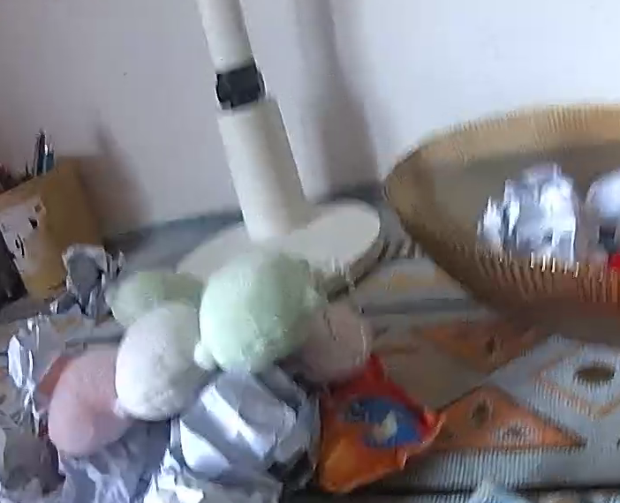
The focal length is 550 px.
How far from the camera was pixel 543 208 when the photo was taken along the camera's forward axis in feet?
0.77

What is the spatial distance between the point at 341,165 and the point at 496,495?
343 mm

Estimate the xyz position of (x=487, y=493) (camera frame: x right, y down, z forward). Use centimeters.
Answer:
(5.7, 7.8, 15.7)

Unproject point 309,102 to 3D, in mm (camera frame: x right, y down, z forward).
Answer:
(-4, -125, 446)

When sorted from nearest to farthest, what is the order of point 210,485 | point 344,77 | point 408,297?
point 210,485 → point 408,297 → point 344,77

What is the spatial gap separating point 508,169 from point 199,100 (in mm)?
256

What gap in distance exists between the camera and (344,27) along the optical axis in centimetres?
40.8

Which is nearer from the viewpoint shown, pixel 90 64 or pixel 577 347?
pixel 577 347

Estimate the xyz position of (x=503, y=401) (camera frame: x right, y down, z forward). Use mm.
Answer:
(81, 62, 212)

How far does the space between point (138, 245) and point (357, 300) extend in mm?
293

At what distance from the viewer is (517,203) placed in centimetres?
24.1

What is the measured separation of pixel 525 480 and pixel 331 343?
3.46 inches

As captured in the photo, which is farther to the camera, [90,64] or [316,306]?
[90,64]

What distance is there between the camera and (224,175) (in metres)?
0.47

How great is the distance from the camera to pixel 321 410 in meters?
0.20

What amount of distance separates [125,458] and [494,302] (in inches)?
6.29

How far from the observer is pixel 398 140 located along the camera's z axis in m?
0.43

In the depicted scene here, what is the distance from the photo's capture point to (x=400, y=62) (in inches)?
15.96

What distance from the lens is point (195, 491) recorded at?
0.505 feet

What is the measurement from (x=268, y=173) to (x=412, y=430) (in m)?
0.25

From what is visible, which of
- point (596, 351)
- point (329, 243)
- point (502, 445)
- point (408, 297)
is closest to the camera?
point (502, 445)

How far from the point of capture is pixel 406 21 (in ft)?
1.28
